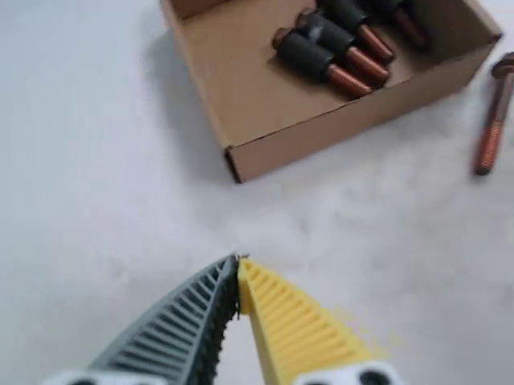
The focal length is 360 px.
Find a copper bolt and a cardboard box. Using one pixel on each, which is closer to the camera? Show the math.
Copper bolt: pixel (502, 71), depth ≈ 21.3 cm
Cardboard box: pixel (271, 118), depth ≈ 23.6 cm
Comparison: 21.3 < 23.6
Closer to the camera: copper bolt
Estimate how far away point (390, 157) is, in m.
0.217
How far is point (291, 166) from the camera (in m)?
0.226
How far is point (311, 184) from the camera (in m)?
0.219
